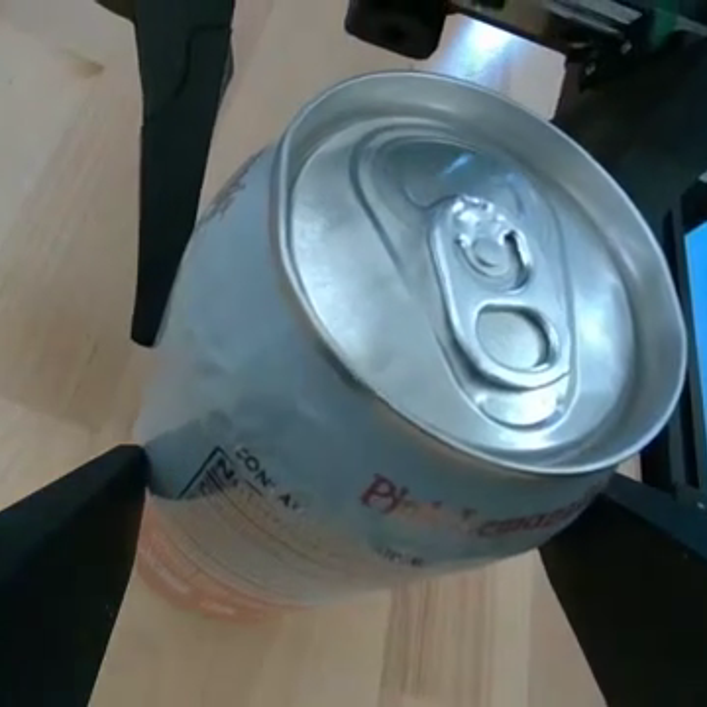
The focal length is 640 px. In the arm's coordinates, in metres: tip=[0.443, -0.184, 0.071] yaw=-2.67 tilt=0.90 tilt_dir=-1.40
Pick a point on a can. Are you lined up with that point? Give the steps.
Can: pixel (417, 376)
Where the gripper would land if it went straight down: (327, 471)
Gap right in the picture: about -0.011 m (measured parallel to the ground, though from here the point appears right of the landing spot)
Gap up in the picture: about -0.006 m (measured parallel to the ground, though from here the point appears above the landing spot)
Picture right, in the arm's axes = (cos(yaw), sin(yaw)) = (cos(-2.67), sin(-2.67)) = (-0.891, -0.454)
Picture up, in the arm's axes = (-sin(yaw), cos(yaw)) = (0.454, -0.891)
Move = gap right * picture right + gap up * picture up = -0.011 * (-0.891, -0.454) + (-0.006) * (0.454, -0.891) = (0.007, 0.010) m
New position = tip + move = (0.443, -0.184) + (0.007, 0.010) = (0.450, -0.174) m
Distance to move = sqrt(0.007^2 + 0.010^2) = 0.012 m
Lined up (within 0.02 m)? 0.012 < 0.02, so yes
